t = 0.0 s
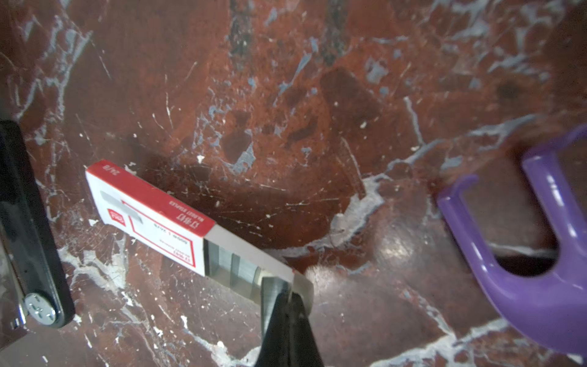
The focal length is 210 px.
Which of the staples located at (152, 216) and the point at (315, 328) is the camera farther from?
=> Depth comparison of the staples located at (152, 216) and the point at (315, 328): the farther is the point at (315, 328).
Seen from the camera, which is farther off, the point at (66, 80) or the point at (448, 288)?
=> Ranking the point at (66, 80) and the point at (448, 288) by depth, the farther comes out as the point at (66, 80).
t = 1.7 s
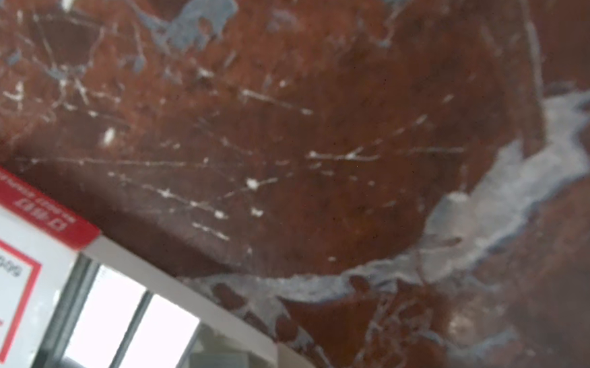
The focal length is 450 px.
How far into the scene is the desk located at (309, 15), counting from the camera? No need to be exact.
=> From the viewpoint of this photo, the desk located at (309, 15) is 8 centimetres away.
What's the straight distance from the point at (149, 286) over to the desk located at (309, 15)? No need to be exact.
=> The desk located at (309, 15) lies at a distance from the point at (149, 286) of about 6 centimetres.
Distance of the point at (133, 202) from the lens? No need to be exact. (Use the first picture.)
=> The point at (133, 202) lies at roughly 10 centimetres from the camera.
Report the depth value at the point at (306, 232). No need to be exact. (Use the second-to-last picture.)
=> The distance from the camera to the point at (306, 232) is 11 centimetres.
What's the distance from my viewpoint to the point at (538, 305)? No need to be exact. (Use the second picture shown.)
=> From where the picture was taken, the point at (538, 305) is about 9 centimetres away.
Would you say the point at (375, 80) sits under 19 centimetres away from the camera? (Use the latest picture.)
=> yes
